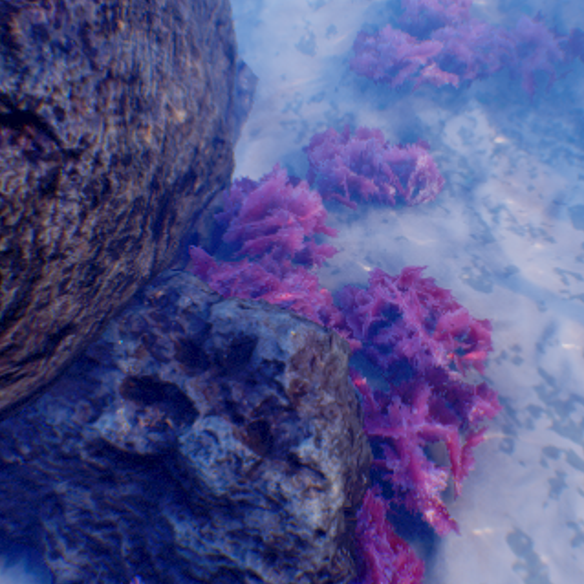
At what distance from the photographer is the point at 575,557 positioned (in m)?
4.02

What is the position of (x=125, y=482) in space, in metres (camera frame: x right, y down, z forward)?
(-0.95, 1.12, 3.75)

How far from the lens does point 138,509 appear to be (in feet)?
12.4

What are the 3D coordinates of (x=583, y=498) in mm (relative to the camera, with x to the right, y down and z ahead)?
(2260, 1597, 4323)

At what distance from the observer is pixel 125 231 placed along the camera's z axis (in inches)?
136

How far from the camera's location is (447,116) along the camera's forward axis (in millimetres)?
8262

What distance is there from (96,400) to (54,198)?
135 cm

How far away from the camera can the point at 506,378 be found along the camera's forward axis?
5.19 metres

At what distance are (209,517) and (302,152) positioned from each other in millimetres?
5669

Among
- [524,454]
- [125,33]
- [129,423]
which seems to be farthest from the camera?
[524,454]

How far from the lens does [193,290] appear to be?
4.06 metres

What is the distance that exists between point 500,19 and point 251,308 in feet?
25.5

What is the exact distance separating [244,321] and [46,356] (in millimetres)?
1085

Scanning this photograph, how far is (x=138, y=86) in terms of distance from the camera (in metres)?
3.51

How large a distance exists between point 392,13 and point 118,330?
778 centimetres

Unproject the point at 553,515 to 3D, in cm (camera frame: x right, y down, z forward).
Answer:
(198, 168, 425)

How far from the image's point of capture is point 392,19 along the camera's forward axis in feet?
30.3

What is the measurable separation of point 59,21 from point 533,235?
556cm

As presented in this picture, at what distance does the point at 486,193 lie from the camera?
7.35 m

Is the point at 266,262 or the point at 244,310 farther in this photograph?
the point at 266,262

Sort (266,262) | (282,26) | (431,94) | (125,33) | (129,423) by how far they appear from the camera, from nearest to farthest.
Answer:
(125,33) → (129,423) → (266,262) → (431,94) → (282,26)

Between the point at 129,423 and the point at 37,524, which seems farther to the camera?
the point at 37,524

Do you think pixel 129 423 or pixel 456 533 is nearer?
pixel 129 423
